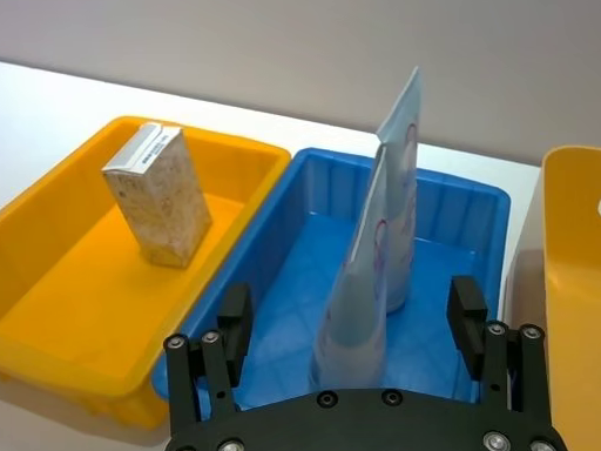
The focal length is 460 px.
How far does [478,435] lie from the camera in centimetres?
10.4

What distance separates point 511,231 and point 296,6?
0.317m

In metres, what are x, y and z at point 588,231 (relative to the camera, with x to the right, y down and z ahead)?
(0.234, 0.005, 0.358)

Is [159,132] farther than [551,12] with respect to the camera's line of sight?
No

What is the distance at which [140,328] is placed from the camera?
13.90 inches

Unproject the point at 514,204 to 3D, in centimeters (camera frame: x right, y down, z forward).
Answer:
(21.6, -2.1, 45.1)

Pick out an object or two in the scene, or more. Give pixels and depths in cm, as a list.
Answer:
- blue bin [458, 214]: 38.0 cm
- light-blue pouches [359, 277]: 17.9 cm

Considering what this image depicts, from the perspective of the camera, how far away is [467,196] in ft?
1.203

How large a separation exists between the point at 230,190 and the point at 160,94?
24.6 centimetres

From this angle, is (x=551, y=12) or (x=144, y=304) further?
(x=551, y=12)

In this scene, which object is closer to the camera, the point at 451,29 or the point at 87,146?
the point at 87,146

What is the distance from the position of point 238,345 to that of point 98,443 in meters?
0.210

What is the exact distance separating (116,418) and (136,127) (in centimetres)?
25.5

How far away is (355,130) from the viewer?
56.4 cm

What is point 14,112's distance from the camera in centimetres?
58.7

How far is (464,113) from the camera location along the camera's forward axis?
19.79 inches

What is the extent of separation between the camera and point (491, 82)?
0.470 m

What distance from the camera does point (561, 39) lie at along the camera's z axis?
42.1 cm
